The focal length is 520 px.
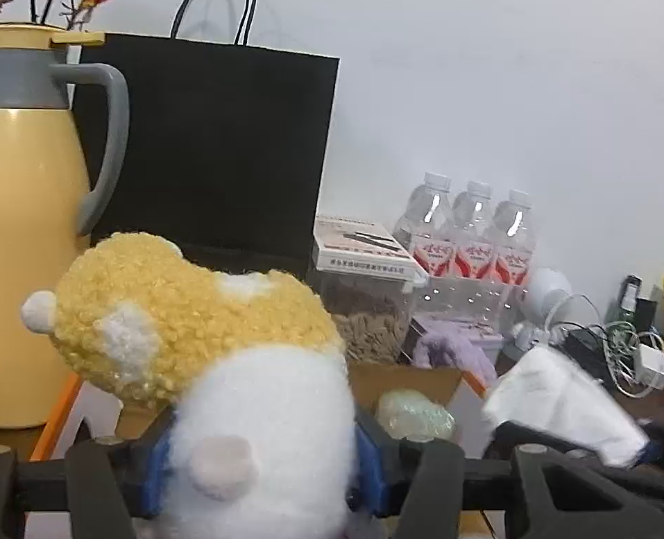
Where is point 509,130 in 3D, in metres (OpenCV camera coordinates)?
(0.242, -0.186, 0.653)

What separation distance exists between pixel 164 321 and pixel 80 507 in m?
0.071

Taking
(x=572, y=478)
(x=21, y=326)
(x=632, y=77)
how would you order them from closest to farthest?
(x=572, y=478) < (x=21, y=326) < (x=632, y=77)

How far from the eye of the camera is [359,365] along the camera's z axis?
1.427ft

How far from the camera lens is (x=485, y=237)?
65.4 cm

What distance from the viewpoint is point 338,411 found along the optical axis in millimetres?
124

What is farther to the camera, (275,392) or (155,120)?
(155,120)

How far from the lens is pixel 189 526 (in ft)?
0.324

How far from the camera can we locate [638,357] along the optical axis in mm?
699

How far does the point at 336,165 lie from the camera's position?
24.46 inches

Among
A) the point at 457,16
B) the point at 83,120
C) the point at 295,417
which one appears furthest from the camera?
the point at 457,16

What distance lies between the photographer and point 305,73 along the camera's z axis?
0.466 meters

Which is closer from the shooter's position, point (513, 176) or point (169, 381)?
point (169, 381)

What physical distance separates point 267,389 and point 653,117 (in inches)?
32.89

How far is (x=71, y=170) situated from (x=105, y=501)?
1.089 feet

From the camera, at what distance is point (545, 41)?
2.058 ft

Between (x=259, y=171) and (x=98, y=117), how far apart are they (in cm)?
16.7

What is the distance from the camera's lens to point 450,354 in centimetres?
49.6

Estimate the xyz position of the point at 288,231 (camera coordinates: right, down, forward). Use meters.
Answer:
(-0.042, -0.038, 0.507)

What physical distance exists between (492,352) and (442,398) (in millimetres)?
156

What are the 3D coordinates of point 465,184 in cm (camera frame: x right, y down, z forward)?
(17.8, -11.1, 66.3)

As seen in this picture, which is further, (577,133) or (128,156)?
(577,133)

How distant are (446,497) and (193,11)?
1.922 feet
